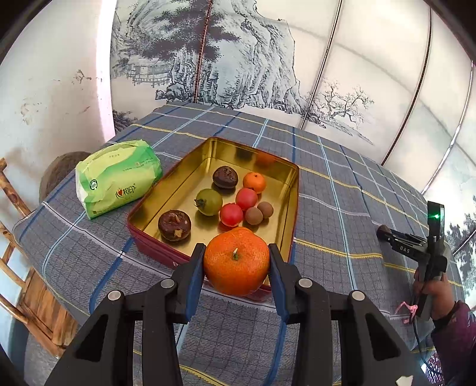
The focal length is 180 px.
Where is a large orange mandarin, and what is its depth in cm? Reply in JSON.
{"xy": [237, 256], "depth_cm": 9.4}
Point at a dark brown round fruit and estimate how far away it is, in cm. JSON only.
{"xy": [174, 223], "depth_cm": 20.8}
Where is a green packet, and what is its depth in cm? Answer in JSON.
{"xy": [118, 175], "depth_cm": 20.9}
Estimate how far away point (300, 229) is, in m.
0.27
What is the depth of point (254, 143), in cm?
44.7
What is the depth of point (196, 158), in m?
0.31
